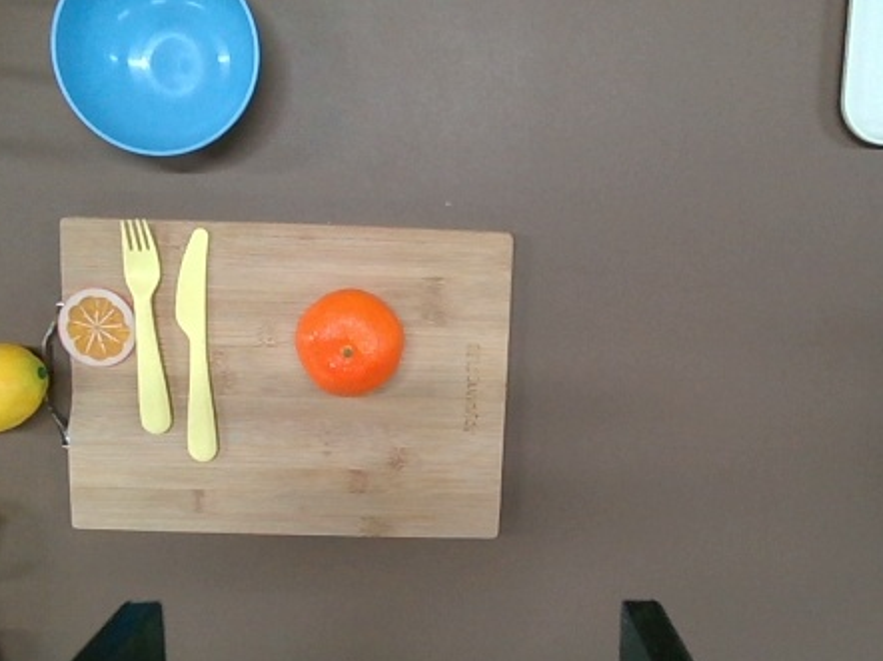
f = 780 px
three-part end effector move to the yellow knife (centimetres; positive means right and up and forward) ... -17.5, +5.4, +40.6
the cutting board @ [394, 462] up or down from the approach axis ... down
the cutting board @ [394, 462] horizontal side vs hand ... left
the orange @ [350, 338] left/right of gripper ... left
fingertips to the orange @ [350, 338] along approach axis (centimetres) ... 36.1
